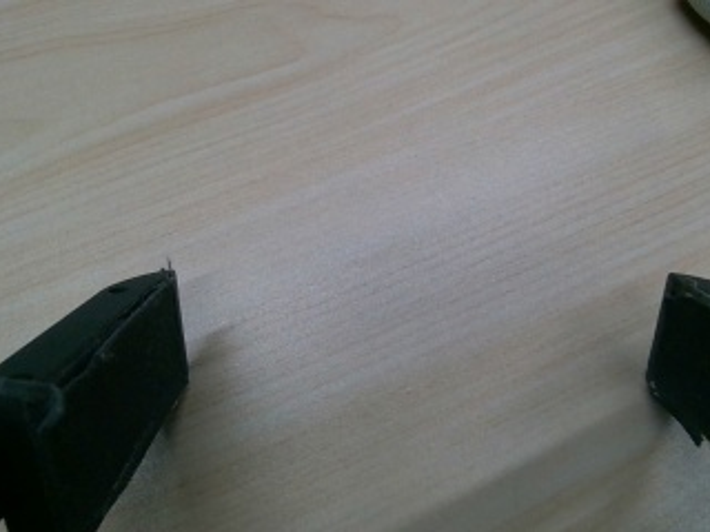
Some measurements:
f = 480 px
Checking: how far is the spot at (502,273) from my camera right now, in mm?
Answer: 107 millimetres
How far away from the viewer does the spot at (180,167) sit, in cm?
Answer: 12.3 centimetres
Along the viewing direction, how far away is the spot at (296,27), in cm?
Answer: 14.5 centimetres
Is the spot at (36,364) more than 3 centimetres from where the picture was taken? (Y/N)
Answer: Y
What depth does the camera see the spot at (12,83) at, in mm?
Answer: 139 millimetres
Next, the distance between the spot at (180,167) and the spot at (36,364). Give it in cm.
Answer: 7.3 centimetres
